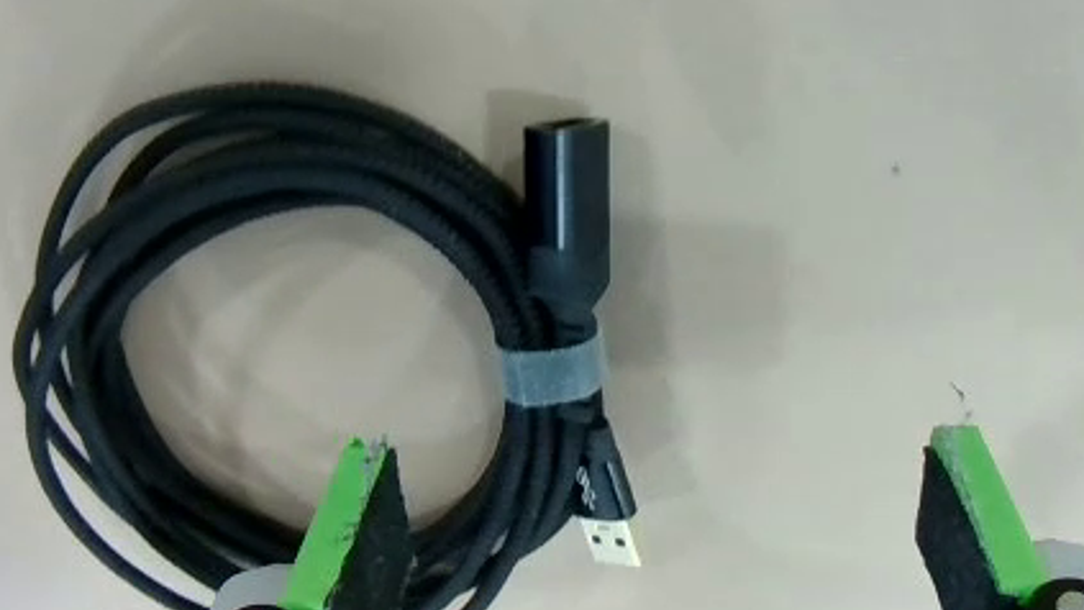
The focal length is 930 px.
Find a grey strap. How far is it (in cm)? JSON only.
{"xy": [544, 378], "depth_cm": 16.3}
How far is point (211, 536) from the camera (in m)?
0.189
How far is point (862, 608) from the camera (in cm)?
21.7
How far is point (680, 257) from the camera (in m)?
0.181
